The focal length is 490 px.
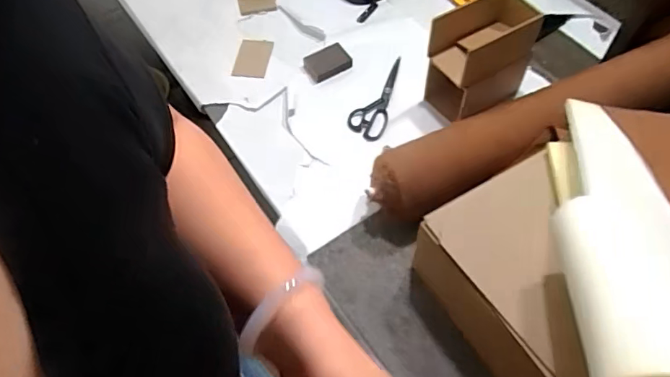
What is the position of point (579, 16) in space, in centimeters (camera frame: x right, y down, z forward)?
(61.3, -43.2, 123.8)

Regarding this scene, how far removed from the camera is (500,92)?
1.035 metres

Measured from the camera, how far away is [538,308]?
67.8 cm

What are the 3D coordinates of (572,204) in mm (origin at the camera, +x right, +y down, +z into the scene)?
(296, 19, 615)

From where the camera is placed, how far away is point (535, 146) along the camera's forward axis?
90.3 centimetres

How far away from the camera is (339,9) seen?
1255mm

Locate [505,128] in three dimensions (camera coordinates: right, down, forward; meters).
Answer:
(0.312, -0.109, 0.906)

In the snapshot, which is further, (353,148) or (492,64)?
(353,148)

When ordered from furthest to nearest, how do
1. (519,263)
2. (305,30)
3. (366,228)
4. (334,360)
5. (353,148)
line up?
(305,30)
(353,148)
(366,228)
(519,263)
(334,360)

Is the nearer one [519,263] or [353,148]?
[519,263]

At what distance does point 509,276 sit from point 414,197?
0.889 feet

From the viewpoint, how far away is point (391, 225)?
0.918 metres

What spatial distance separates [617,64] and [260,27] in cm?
79.5

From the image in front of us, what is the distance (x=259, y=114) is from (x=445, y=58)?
406 mm

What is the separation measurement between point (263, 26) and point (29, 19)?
1.020 m

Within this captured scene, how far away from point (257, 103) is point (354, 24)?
337mm

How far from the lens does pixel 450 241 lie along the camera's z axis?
72.7 centimetres

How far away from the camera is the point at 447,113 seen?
105.7 centimetres

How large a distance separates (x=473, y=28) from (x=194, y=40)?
2.221ft

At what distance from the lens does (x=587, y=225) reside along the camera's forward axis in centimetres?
59.9

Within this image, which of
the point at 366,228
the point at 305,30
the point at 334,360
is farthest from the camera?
the point at 305,30

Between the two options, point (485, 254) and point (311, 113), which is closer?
point (485, 254)

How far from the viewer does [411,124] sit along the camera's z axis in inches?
40.43
